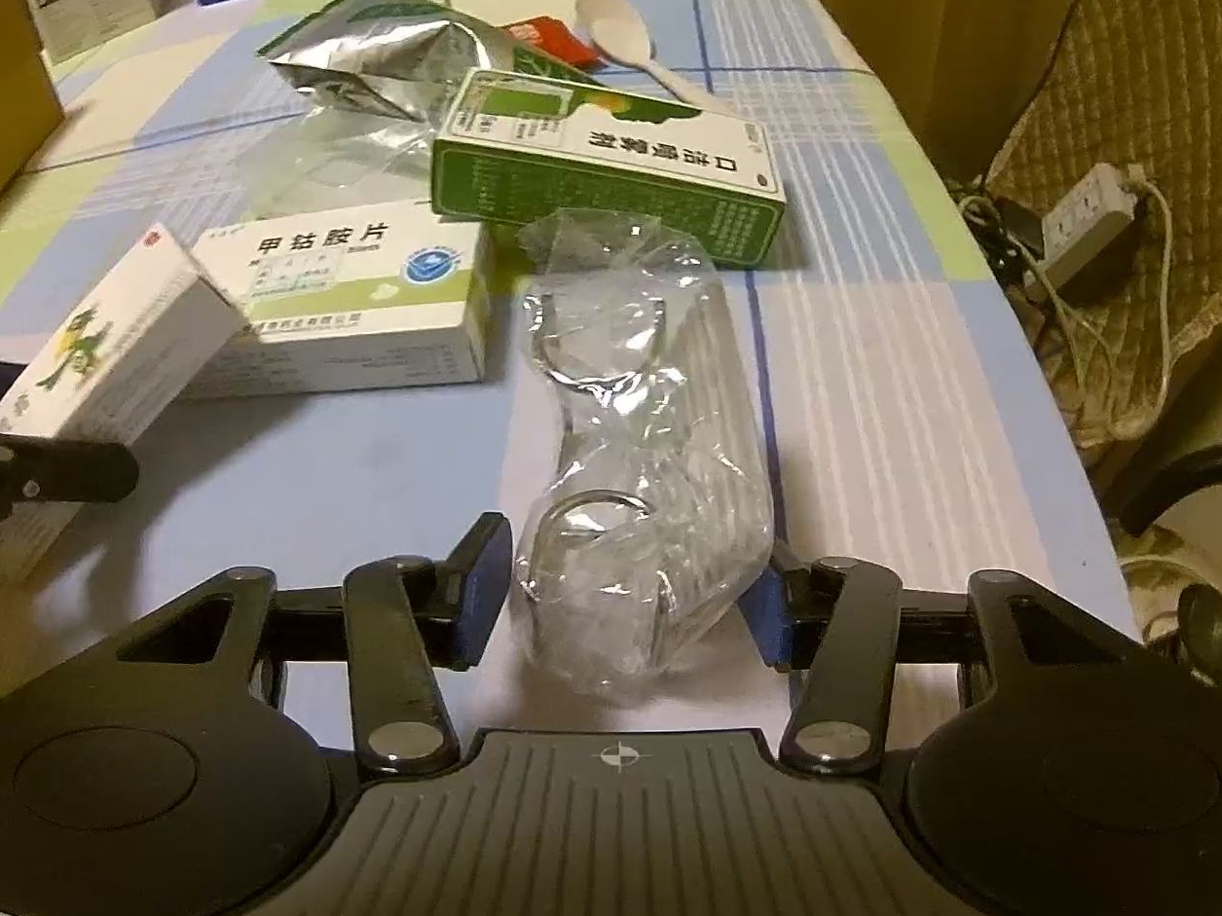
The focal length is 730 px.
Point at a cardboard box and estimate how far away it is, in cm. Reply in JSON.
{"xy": [520, 150], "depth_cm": 21.8}
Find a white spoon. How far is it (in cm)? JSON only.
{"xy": [611, 22], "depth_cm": 37.9}
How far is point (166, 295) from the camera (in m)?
0.179
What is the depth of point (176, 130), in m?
0.381
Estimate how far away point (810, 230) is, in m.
0.264
